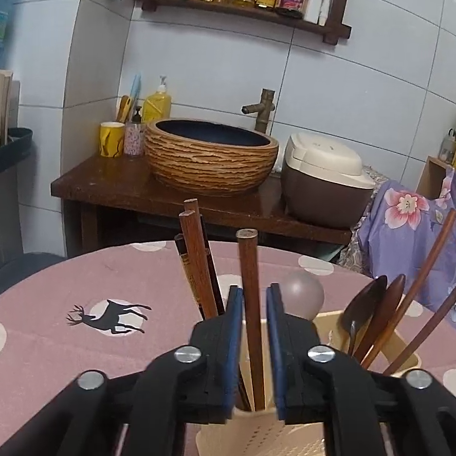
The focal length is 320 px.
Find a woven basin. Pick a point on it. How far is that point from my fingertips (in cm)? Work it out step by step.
Where the fingertips would meet: pixel (254, 295), depth ≈ 13.1 cm
Woven basin: pixel (200, 157), depth ≈ 71.5 cm
Forward = object depth − fingertip depth = 71.5 − 13.1 = 58.4 cm
Right of the fingertips ≈ -12.4 cm
Down from the fingertips ≈ -16.6 cm
Total distance = √(forward² + right² + down²) = √(58.4² + (-12.4)² + (-16.6)²) = 62.0 cm
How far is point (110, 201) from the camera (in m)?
0.708
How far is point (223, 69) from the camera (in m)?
1.025
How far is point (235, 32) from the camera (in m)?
0.974
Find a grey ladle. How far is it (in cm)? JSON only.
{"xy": [366, 301], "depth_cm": 21.5}
